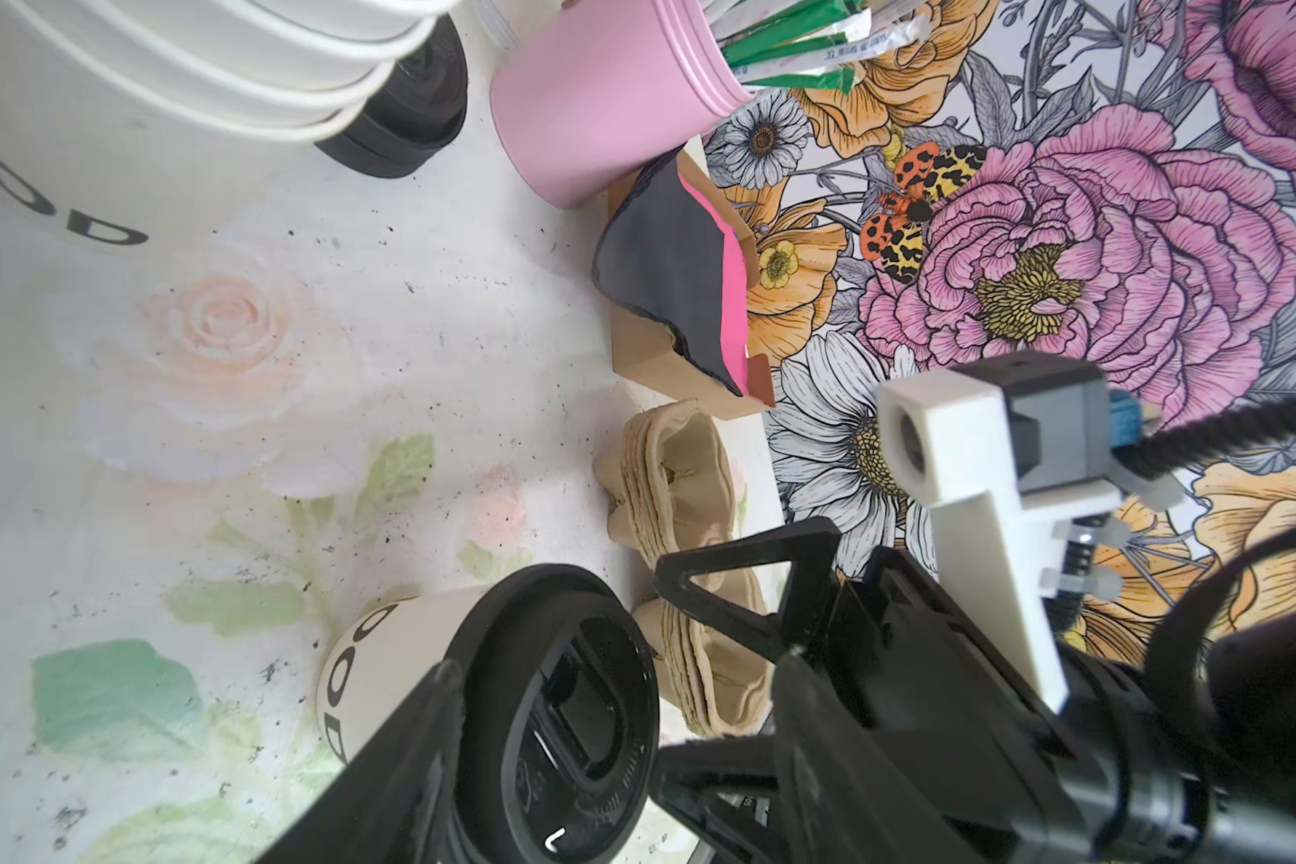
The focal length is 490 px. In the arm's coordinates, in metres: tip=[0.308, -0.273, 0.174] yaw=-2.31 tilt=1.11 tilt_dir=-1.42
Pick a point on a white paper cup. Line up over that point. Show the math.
White paper cup: pixel (126, 168)
Going straight down, the gripper lands at: (295, 632)
Error right in the picture: about -0.082 m
Error up in the picture: about 0.123 m
Picture right, in the arm's axes = (cos(yaw), sin(yaw)) = (cos(-2.31), sin(-2.31)) = (-0.674, -0.739)
Picture up, in the arm's axes = (-sin(yaw), cos(yaw)) = (0.739, -0.674)
Move = error right * picture right + error up * picture up = -0.082 * (-0.674, -0.739) + 0.123 * (0.739, -0.674) = (0.146, -0.022) m
New position = tip + move = (0.308, -0.273) + (0.146, -0.022) = (0.454, -0.295) m
Distance to move = sqrt(0.146^2 + (-0.022)^2) = 0.148 m
Lined up before moving (within 0.02 m)? 0.148 >= 0.02, so no
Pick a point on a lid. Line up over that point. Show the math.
Lid: pixel (558, 750)
Going straight down, the gripper lands at: (295, 632)
Error right in the picture: about 0.027 m
Error up in the picture: about -0.023 m
Picture right, in the arm's axes = (cos(yaw), sin(yaw)) = (cos(-2.31), sin(-2.31)) = (-0.674, -0.739)
Picture up, in the arm's axes = (-sin(yaw), cos(yaw)) = (0.739, -0.674)
Move = error right * picture right + error up * picture up = 0.027 * (-0.674, -0.739) + (-0.023) * (0.739, -0.674) = (-0.035, -0.004) m
New position = tip + move = (0.308, -0.273) + (-0.035, -0.004) = (0.273, -0.277) m
Distance to move = sqrt((-0.035)^2 + (-0.004)^2) = 0.035 m
Lined up before moving (within 0.02 m)? 0.035 >= 0.02, so no
